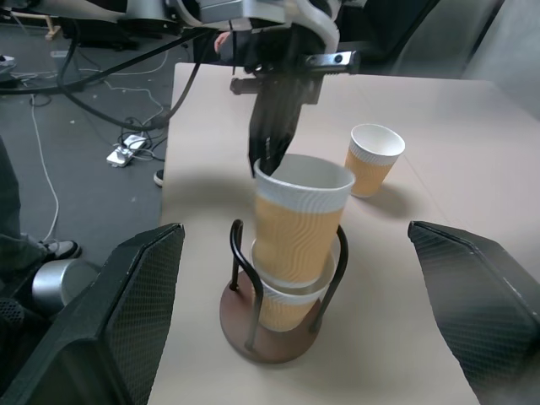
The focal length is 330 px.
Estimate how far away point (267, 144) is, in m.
0.240
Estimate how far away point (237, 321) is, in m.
0.317
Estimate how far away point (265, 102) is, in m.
0.240
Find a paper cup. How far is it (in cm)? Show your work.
Location: (369, 166)
Edges: (349, 147), (388, 172)
Apparent span = sqrt((388 - 349)^2 + (172 - 147)^2) = 46 px
Real span: about 6.1 cm
Distance from the camera = focal length * real span / apparent span = 330 * 6.1 / 46 = 43.8 cm
